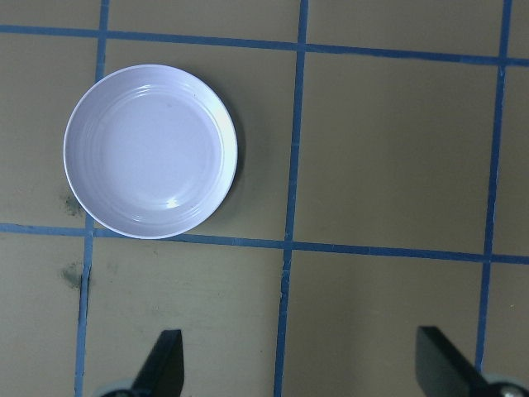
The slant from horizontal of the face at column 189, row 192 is 5 degrees.
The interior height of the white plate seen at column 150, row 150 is 22 mm.
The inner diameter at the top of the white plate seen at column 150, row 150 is 188 mm.
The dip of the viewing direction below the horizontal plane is 89 degrees.
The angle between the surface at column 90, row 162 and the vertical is 63 degrees.
